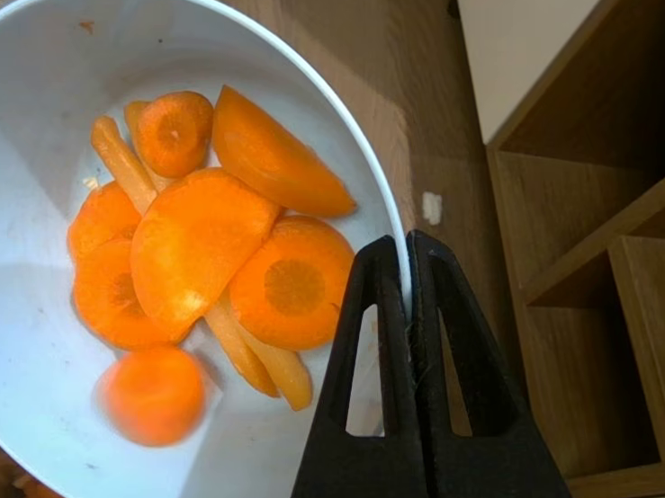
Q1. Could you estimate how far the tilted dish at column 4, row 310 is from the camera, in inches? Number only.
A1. 6.2

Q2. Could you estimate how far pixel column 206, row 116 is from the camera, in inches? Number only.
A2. 6.2

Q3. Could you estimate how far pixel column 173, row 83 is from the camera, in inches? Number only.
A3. 6.1

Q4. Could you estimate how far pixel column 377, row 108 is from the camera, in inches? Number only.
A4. 33.8

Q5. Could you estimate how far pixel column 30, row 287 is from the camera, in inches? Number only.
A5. 6.5

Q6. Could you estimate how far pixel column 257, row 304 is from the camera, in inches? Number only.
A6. 6.1

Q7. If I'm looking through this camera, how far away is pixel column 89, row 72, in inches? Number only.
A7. 5.7

